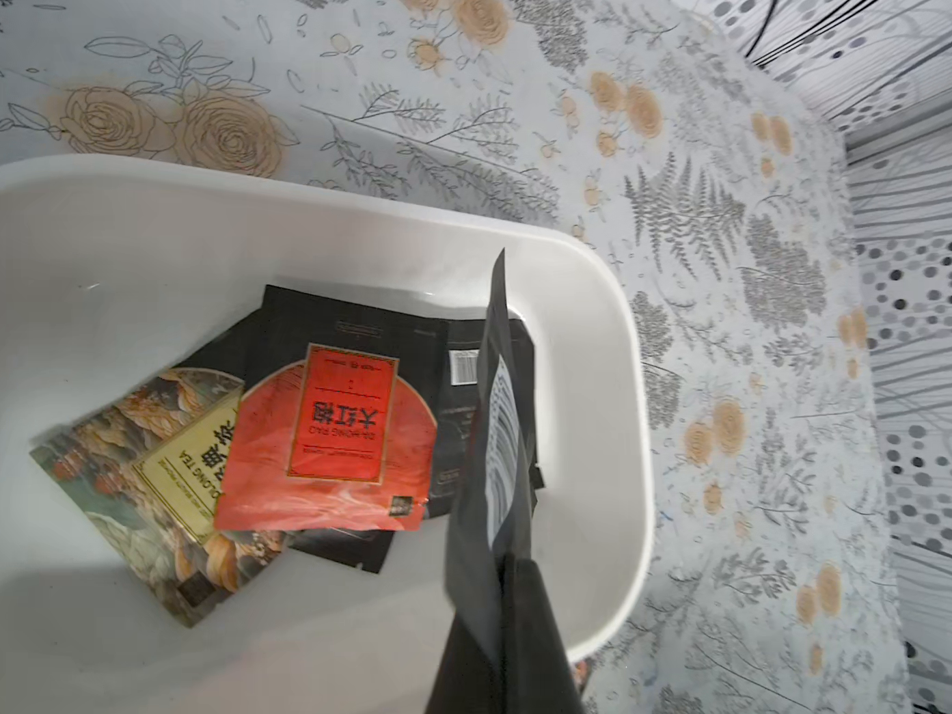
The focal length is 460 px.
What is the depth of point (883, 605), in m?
0.45
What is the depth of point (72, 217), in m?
0.13
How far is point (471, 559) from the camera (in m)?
0.08
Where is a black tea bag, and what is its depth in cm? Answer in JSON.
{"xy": [497, 477], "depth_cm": 9.6}
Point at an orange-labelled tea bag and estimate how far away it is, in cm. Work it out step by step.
Location: (329, 442)
Edge pixels: (240, 405), (432, 444)
Apparent span = sqrt((432 - 240)^2 + (444 - 405)^2) = 196 px
True span ≈ 7.8 cm
Distance = focal length * true span / apparent span = 460 * 7.8 / 196 = 18.3 cm
